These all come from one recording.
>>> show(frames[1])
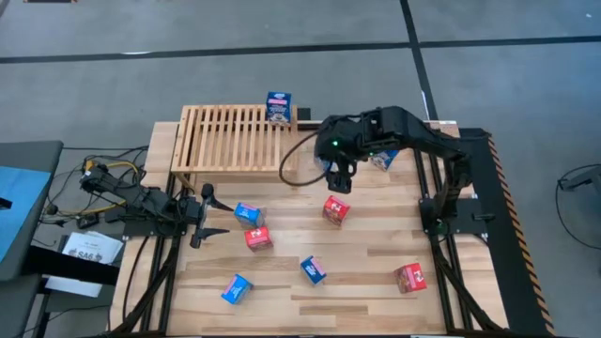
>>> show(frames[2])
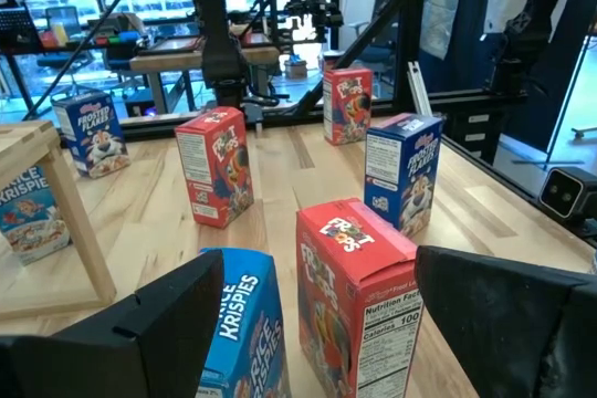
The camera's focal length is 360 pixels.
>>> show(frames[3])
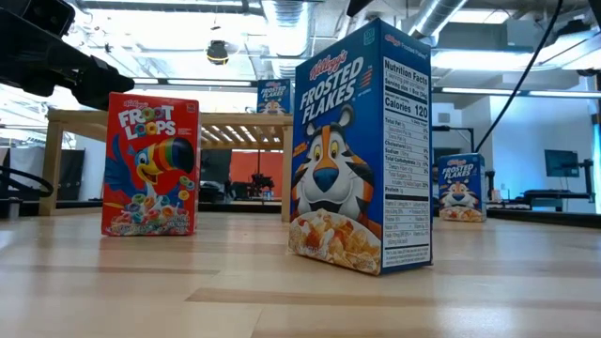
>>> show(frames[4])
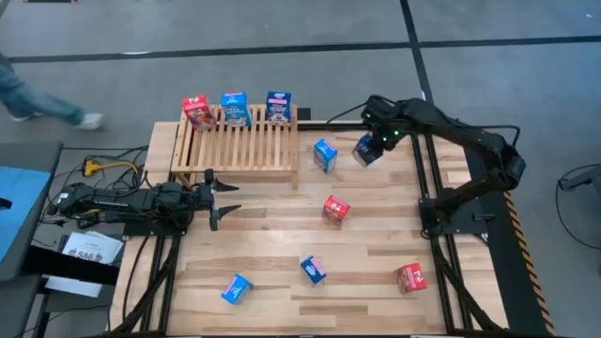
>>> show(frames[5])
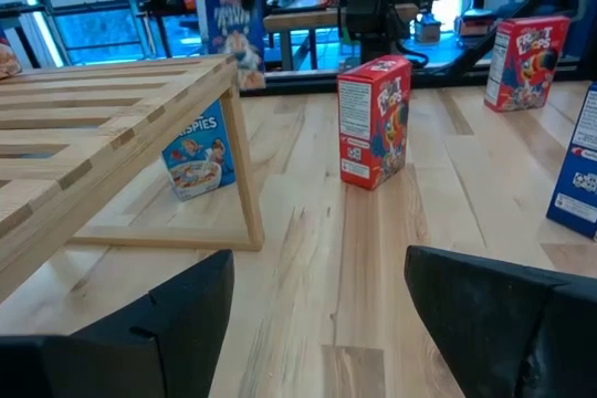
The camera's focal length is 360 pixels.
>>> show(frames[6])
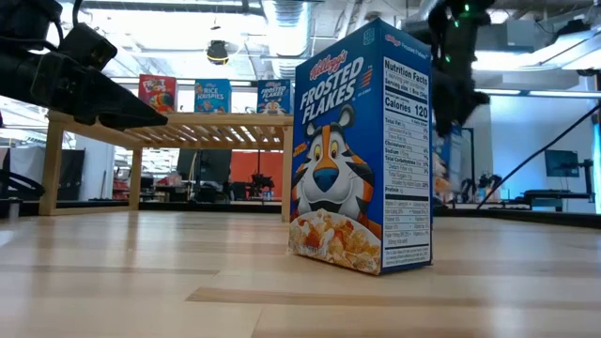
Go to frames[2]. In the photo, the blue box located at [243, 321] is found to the left of the gripper.
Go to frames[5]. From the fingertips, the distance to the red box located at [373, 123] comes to 28.2 centimetres.
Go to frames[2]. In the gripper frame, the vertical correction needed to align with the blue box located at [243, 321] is 4.2 centimetres down.
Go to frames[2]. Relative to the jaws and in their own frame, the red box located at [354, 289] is 2.2 centimetres to the right, 4.0 centimetres down and 4.7 centimetres forward.
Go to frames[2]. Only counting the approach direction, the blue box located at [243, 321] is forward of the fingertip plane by 2.6 centimetres.
